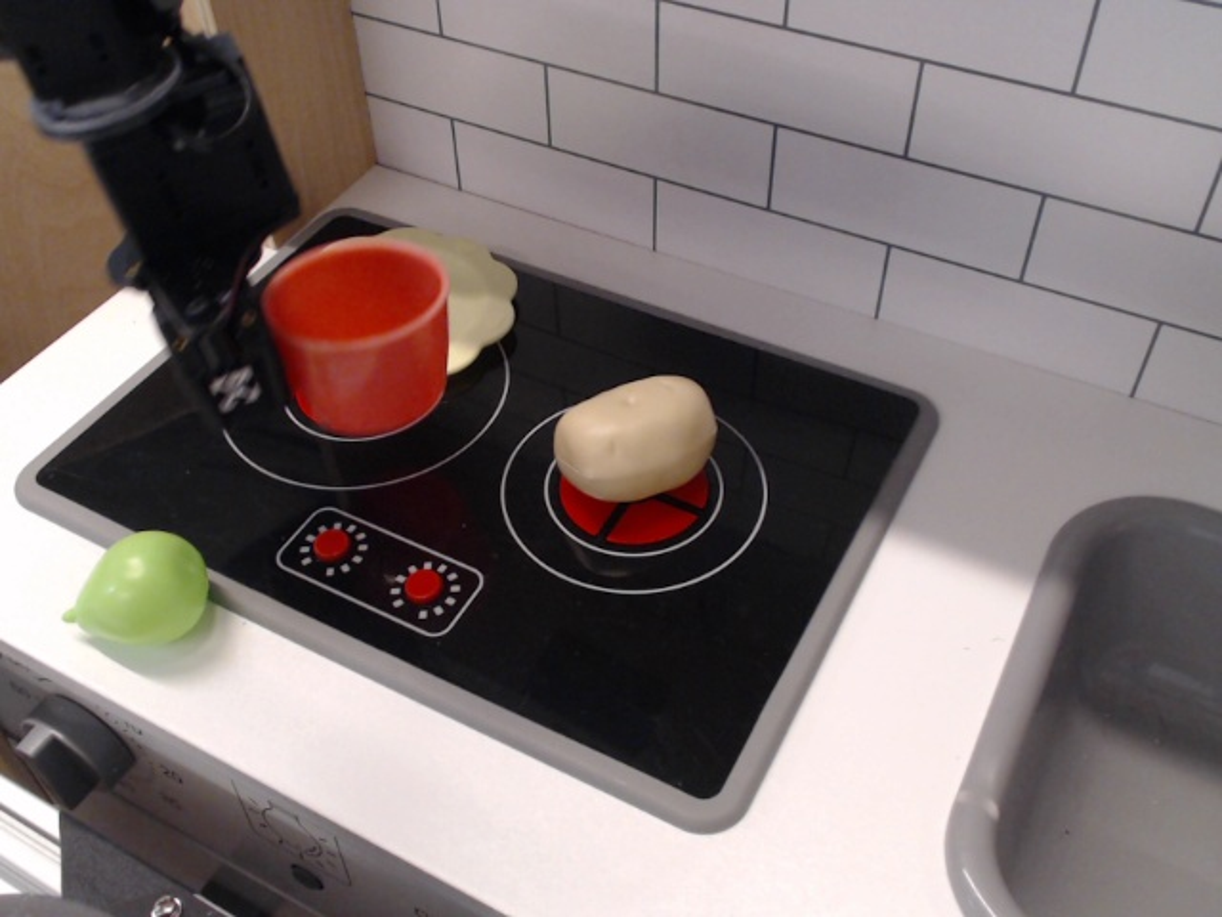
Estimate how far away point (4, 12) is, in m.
0.273
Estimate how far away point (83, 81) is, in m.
0.288
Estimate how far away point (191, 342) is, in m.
0.334
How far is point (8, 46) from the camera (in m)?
0.281
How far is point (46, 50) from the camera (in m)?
0.281
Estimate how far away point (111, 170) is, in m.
0.301
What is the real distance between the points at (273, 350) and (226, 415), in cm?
2.9
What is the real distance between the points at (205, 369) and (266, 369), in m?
0.024
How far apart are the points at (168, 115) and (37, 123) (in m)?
0.032
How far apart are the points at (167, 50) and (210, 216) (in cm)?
4.4
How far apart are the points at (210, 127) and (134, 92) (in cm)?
2.1
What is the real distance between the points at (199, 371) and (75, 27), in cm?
10.1
